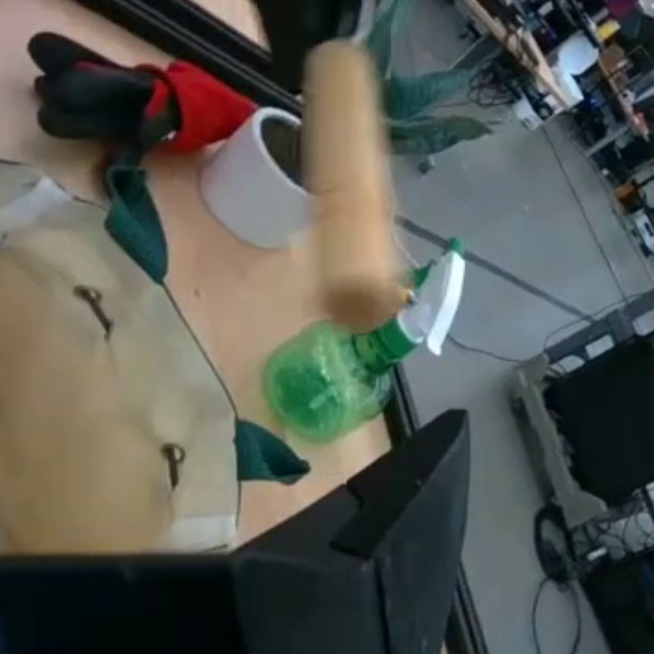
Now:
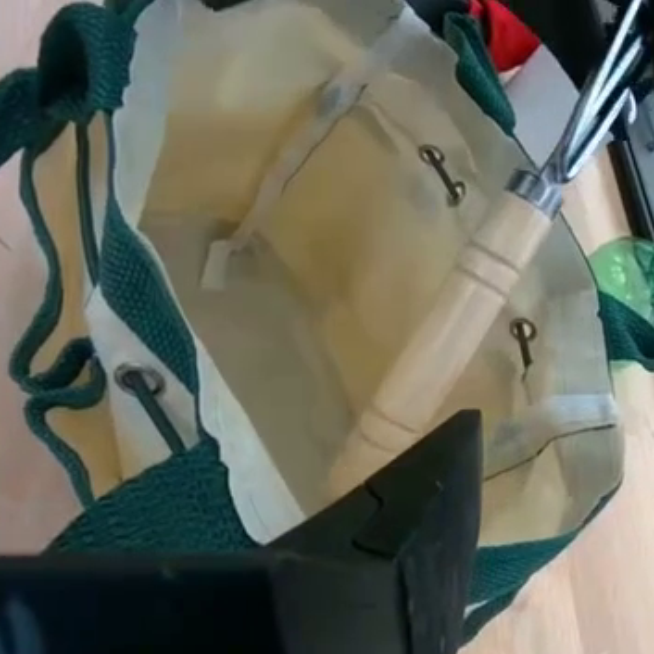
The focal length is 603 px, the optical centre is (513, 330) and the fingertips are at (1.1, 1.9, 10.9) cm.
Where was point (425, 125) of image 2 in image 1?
[77, 266]
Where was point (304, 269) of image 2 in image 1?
out of view
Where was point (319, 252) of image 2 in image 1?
out of view
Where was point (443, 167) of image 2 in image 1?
[99, 305]
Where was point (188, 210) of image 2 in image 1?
out of view
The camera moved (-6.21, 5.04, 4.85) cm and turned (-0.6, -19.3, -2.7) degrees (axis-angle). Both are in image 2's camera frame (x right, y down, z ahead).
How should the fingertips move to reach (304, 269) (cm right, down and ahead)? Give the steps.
Match in image 1: out of view, so can't triangulate
Estimated depth ≈ 28.3 cm
Right of the camera = (x − centre x) × depth / focal length = (304 − 513) × 28.3 / 603 = -9.8 cm
Down from the camera = (y − centre y) × depth / focal length = (269 − 330) × 28.3 / 603 = -2.9 cm
From the fingertips = (right, down, depth) − fingertips = (-9.8, -2.9, 28.3) − (1.1, 1.9, 10.9) = (-10.9, -4.8, 17.4) cm
Between the fingers? no
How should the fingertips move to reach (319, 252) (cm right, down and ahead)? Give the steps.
Match in image 1: out of view, so can't triangulate
Estimated depth ≈ 27.6 cm
Right of the camera = (x − centre x) × depth / focal length = (319 − 513) × 27.6 / 603 = -8.9 cm
Down from the camera = (y − centre y) × depth / focal length = (252 − 330) × 27.6 / 603 = -3.6 cm
From the fingertips = (right, down, depth) − fingertips = (-8.9, -3.6, 27.6) − (1.1, 1.9, 10.9) = (-10.0, -5.5, 16.7) cm
Between the fingers? no
